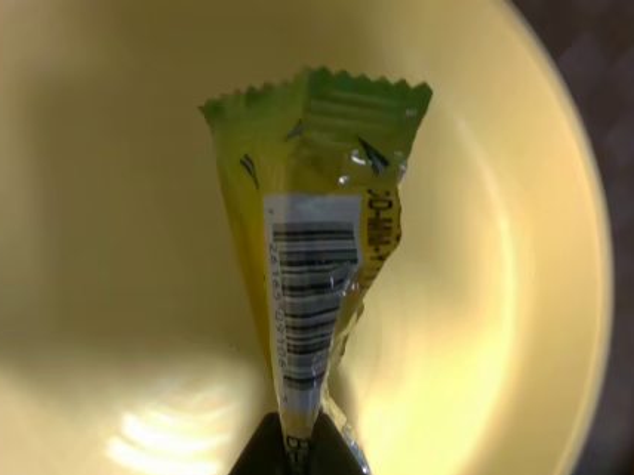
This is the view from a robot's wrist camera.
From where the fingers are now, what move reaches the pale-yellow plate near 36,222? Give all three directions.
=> left 5.0 centimeters; up 3.8 centimeters; forward 1.9 centimeters
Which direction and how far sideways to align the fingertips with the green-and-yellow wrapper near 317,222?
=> right 0.5 centimeters
